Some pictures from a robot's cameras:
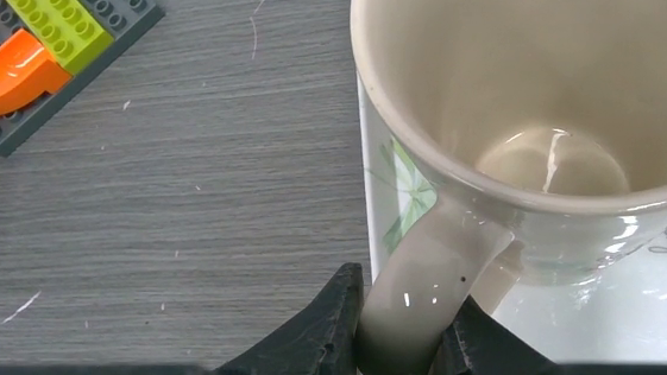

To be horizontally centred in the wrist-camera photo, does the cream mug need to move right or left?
left
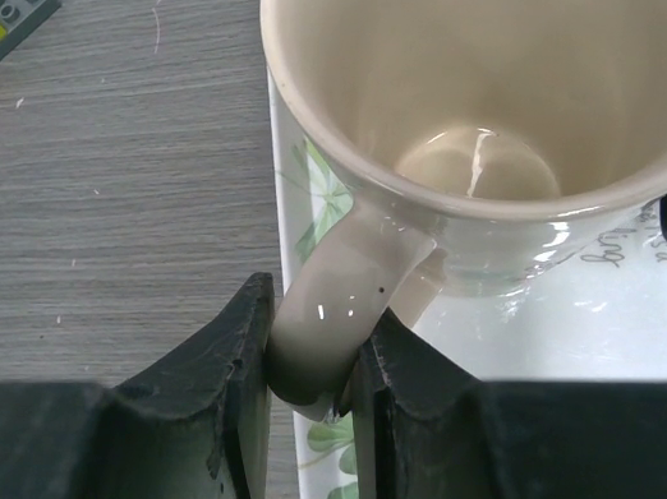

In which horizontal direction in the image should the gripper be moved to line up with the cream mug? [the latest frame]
right
